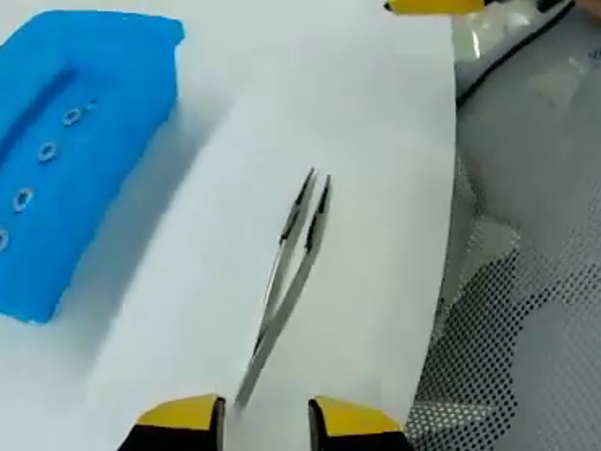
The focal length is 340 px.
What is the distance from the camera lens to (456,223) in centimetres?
22.1

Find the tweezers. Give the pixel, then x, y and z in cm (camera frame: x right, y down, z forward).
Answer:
(285, 273), at (-0.7, 2.2, 15.6)

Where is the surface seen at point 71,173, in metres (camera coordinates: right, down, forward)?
(-0.087, -0.020, 0.108)

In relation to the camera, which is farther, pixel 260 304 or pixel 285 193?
pixel 285 193

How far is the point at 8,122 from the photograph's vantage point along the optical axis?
0.492 ft

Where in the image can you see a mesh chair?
(592,267)

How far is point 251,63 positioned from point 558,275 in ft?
0.804

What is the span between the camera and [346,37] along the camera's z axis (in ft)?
0.819

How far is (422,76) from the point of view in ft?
0.811

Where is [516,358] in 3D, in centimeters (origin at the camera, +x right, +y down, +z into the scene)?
(13.1, 7.8, 16.4)

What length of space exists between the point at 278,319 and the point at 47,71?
0.717 feet

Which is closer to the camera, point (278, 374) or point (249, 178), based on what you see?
point (278, 374)

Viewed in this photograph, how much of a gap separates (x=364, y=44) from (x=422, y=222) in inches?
6.37

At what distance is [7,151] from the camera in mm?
148

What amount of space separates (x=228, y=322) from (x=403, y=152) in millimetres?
144

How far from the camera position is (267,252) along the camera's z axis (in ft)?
0.521

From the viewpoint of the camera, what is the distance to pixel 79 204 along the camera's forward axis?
0.122m

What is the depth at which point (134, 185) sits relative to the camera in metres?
0.160

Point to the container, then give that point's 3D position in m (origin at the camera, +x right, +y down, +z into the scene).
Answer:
[36,159], at (-0.152, -0.040, 0.151)

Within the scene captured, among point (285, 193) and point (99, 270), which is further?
point (285, 193)
